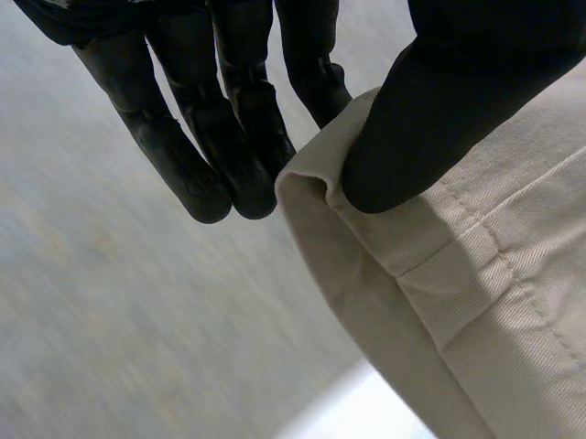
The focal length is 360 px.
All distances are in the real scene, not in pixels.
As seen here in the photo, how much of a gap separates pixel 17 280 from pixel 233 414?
36.8 centimetres

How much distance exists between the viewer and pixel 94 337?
1.689 feet

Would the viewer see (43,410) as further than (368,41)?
No

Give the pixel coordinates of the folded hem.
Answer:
(439, 303)

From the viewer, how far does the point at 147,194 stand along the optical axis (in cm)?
54.0

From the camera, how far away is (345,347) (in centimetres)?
60.4

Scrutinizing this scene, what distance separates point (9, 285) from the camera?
495 mm

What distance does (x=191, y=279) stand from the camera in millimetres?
553

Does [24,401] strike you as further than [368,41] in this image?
No

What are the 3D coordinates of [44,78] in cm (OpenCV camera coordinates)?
(-36.5, -21.2, 52.1)

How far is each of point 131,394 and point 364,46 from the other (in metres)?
0.70

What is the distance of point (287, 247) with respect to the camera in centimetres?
59.4

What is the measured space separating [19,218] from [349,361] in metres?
0.55

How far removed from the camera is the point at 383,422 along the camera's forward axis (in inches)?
20.44

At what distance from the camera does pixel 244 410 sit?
55.7cm

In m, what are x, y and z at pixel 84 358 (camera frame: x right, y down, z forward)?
(-0.299, 0.196, 0.510)

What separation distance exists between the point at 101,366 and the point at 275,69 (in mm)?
553
